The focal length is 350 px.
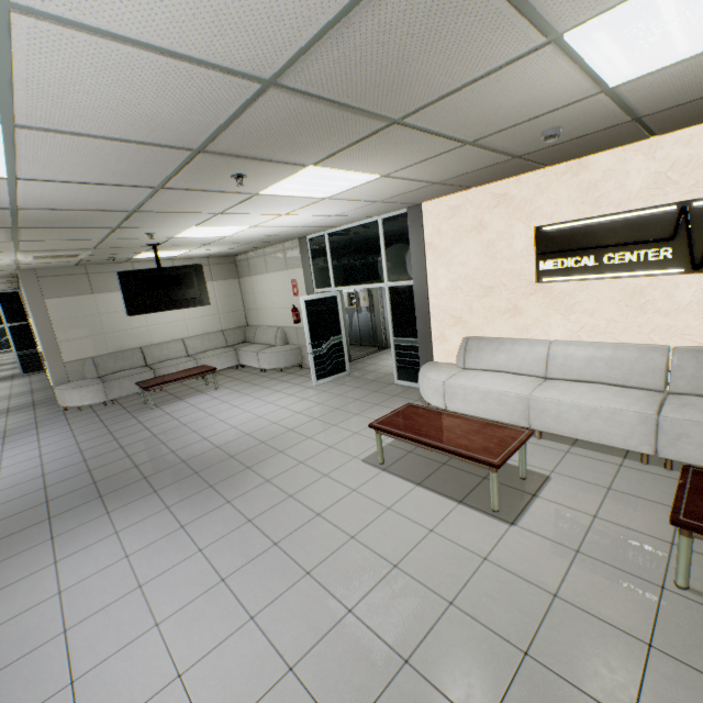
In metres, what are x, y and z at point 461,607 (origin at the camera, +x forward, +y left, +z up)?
(2.40, -0.75, -1.75)

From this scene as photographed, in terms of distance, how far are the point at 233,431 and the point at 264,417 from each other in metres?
0.60

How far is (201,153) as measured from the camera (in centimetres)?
256

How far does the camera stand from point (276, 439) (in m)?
5.34

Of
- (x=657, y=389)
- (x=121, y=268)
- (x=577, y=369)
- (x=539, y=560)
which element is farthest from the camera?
(x=121, y=268)

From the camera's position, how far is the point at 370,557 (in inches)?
115

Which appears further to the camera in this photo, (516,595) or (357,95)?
(516,595)

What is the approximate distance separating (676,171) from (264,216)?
16.1 ft

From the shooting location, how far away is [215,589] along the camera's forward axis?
2803mm

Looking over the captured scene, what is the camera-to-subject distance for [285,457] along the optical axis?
477 centimetres

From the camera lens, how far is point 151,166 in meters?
2.69

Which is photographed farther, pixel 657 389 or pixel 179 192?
pixel 657 389

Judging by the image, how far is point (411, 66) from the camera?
179cm

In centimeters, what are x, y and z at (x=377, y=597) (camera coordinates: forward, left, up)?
(256, -19, -179)

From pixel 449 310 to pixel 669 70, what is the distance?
3.86 meters

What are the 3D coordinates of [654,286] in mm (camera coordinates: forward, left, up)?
(3941, -3393, 733)

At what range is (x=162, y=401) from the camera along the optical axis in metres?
8.08

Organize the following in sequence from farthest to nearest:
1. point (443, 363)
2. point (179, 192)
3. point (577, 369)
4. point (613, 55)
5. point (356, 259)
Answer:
point (356, 259)
point (443, 363)
point (577, 369)
point (179, 192)
point (613, 55)

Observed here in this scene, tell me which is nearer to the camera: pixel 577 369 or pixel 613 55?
pixel 613 55

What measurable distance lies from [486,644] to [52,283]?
1028cm

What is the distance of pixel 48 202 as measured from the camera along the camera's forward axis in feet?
10.7

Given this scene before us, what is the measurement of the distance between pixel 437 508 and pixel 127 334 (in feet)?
29.6

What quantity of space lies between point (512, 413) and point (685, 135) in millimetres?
3370
